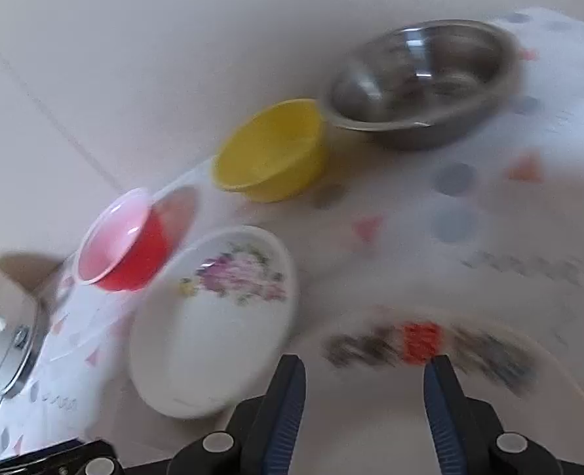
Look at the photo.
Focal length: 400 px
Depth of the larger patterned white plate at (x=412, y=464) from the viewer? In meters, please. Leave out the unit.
0.167
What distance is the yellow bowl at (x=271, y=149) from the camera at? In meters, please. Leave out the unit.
0.394
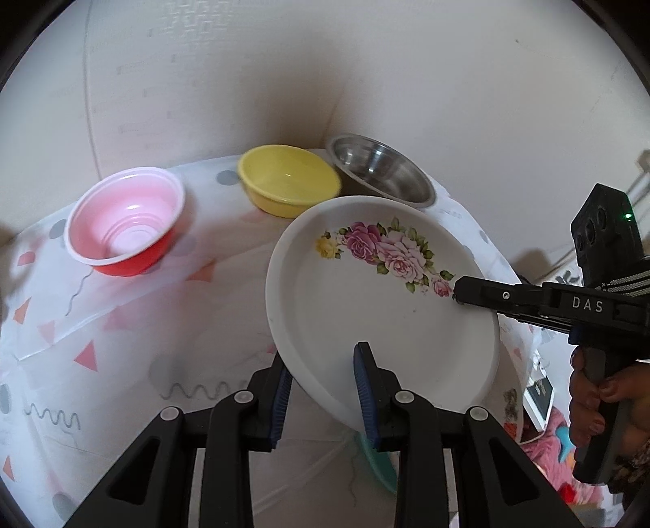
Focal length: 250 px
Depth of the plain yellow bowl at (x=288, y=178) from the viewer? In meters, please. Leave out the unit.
0.310
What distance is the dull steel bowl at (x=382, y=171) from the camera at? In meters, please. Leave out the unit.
0.376
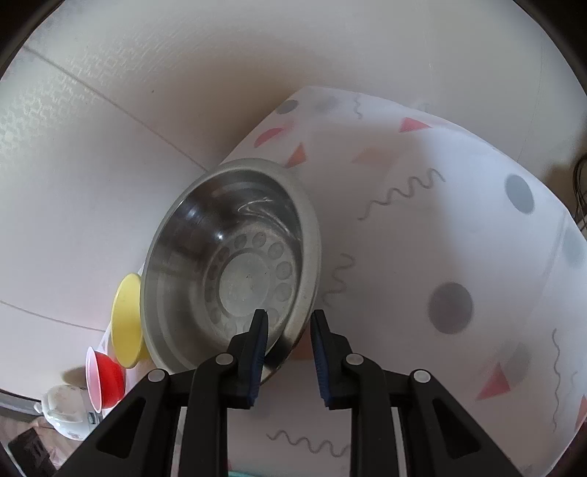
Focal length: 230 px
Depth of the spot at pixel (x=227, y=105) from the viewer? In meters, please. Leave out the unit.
0.234
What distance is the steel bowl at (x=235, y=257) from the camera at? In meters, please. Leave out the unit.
0.182
